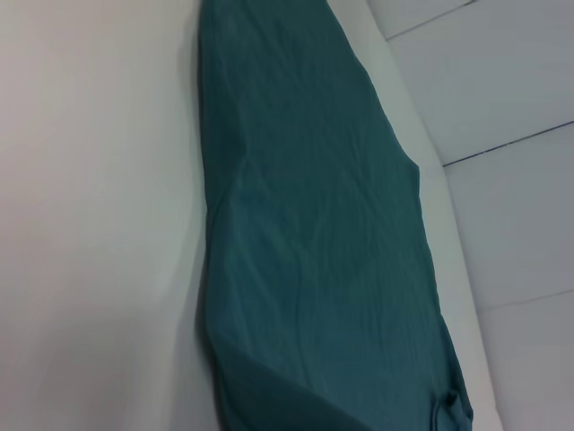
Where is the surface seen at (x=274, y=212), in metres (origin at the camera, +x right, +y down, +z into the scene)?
(-0.004, -0.004, 0.330)

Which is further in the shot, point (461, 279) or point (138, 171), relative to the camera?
point (461, 279)

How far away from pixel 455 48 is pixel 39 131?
3.238ft

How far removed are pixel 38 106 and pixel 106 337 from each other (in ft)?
0.272

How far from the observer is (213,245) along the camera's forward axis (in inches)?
10.27

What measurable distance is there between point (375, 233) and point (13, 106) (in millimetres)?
406

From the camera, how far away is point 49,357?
6.44 inches

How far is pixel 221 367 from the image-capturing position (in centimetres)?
23.7

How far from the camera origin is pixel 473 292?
1.085 meters

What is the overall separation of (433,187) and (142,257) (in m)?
0.888

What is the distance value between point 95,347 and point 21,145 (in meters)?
0.070

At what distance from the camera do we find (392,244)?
0.589m

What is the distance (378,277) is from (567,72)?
2.674 ft

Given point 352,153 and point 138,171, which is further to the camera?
point 352,153

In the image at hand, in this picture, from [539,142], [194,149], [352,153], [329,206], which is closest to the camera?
[194,149]

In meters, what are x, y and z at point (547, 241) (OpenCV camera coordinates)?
(0.514, 0.044, 1.065)

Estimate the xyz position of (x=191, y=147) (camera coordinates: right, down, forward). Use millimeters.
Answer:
(-45, -36, 276)

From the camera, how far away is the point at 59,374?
6.49 inches

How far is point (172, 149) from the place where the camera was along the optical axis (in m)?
0.260

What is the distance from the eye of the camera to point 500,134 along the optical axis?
1.204 meters

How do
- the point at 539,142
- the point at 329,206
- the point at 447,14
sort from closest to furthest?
the point at 329,206 → the point at 447,14 → the point at 539,142

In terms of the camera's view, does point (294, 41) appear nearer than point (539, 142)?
Yes

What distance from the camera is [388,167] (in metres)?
0.695
